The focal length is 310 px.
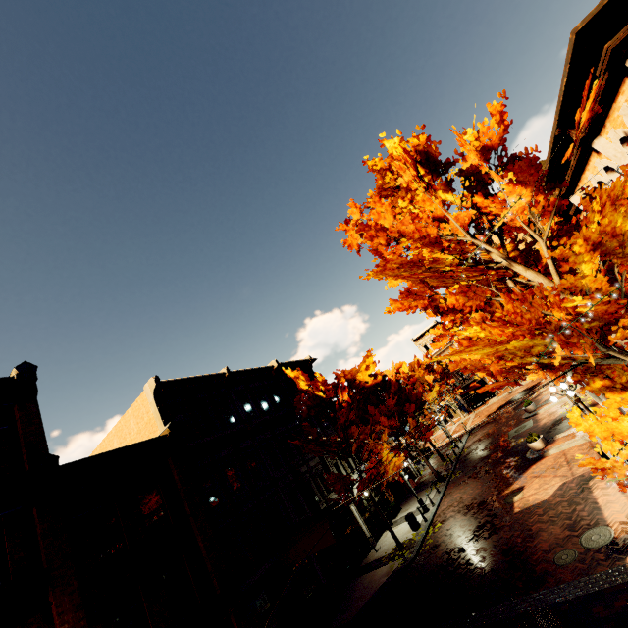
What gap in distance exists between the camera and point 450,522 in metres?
17.1

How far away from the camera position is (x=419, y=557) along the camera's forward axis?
617 inches

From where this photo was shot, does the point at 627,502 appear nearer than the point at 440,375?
Yes

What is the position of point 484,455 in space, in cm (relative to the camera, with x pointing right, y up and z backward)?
(1321, -1100, -2436)

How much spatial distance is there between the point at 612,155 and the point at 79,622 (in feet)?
66.0

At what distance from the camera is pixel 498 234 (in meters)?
6.57

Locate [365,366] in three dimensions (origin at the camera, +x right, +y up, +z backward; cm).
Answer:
(316, -322, -1925)

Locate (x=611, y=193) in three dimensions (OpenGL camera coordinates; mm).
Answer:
(4505, 1818, -4750)

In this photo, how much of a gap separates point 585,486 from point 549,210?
514 inches

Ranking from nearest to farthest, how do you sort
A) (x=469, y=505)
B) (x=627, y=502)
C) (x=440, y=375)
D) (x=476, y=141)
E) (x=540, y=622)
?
(x=476, y=141) < (x=540, y=622) < (x=627, y=502) < (x=469, y=505) < (x=440, y=375)

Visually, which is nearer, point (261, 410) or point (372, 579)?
point (372, 579)

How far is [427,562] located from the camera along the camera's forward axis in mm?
14727

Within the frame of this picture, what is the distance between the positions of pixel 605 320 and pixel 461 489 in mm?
20793

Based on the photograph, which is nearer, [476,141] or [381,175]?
[476,141]

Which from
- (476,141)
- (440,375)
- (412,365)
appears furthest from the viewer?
(440,375)

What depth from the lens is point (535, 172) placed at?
5078 millimetres

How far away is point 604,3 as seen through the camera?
5535 mm

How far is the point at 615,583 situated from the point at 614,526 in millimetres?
2383

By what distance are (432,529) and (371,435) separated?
19.2 ft

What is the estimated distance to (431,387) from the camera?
36719 mm

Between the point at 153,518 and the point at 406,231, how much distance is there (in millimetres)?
14993

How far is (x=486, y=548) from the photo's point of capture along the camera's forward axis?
42.1 feet

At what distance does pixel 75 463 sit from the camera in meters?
12.0
